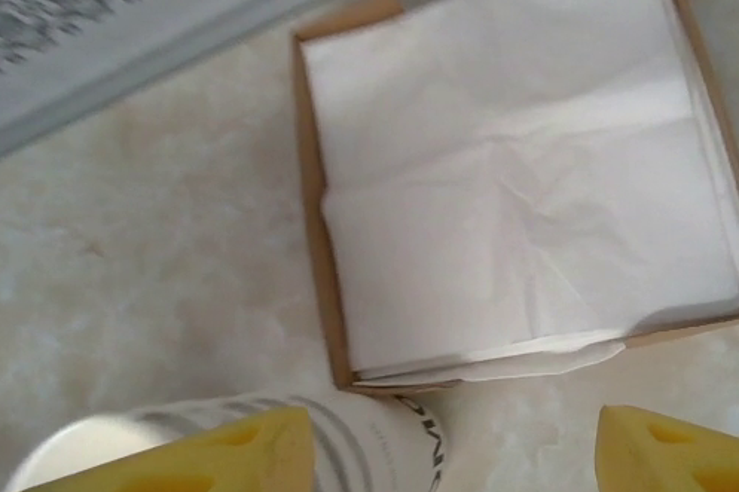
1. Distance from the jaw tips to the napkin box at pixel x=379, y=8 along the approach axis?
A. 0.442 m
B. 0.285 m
B
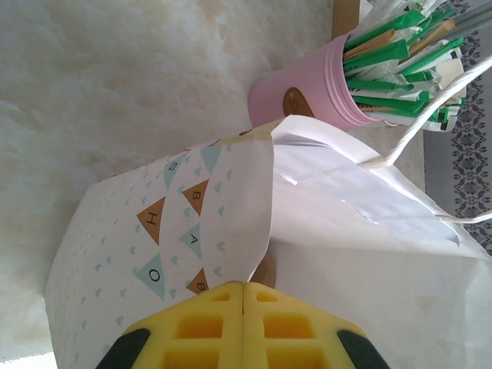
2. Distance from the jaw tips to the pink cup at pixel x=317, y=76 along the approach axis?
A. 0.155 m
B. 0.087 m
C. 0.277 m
C
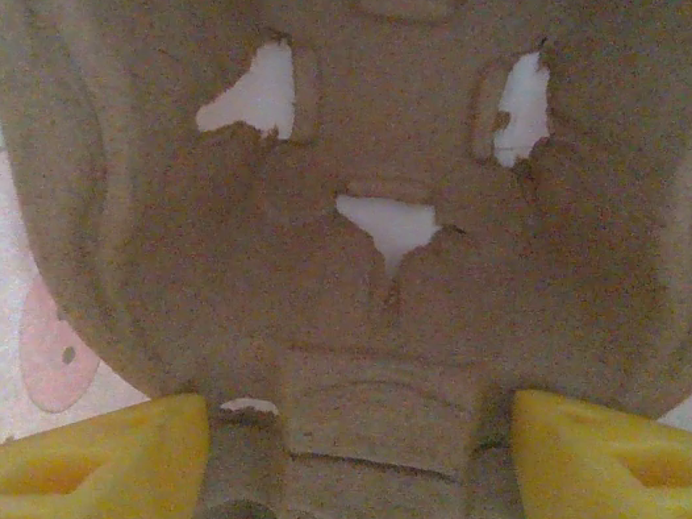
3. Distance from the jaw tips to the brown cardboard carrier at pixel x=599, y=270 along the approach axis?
0.010 m
